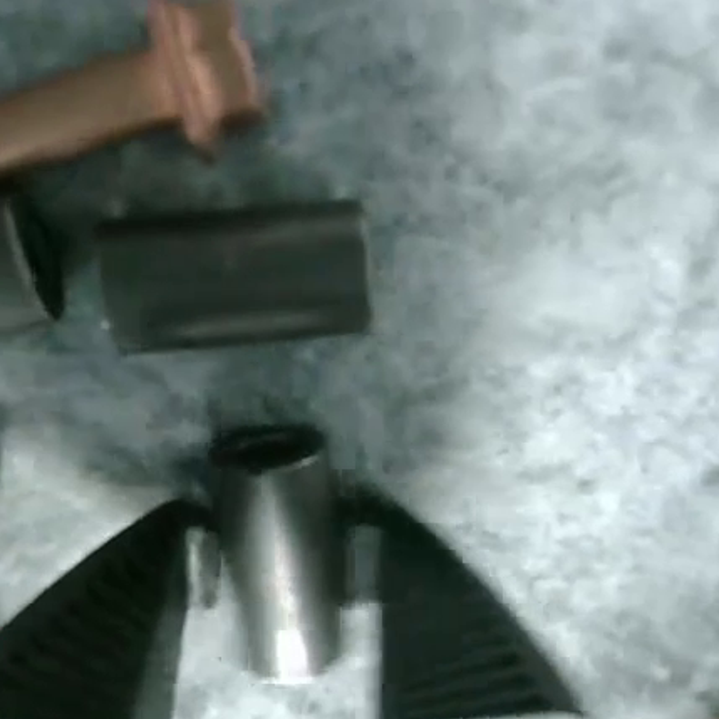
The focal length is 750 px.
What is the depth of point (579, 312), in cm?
11.5
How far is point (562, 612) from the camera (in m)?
0.132
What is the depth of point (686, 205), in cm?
11.2
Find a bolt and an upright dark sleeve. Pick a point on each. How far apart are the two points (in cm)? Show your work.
Bolt: pixel (25, 119), depth ≈ 9.2 cm
Upright dark sleeve: pixel (275, 565), depth ≈ 10.5 cm
Gap in the image plane ≈ 6.5 cm
Depth gap = 10.5 - 9.2 = 1.3 cm
Straight-line distance = √(gap in the image plane² + depth gap²) = √(6.5² + 1.3²) = 6.6 cm
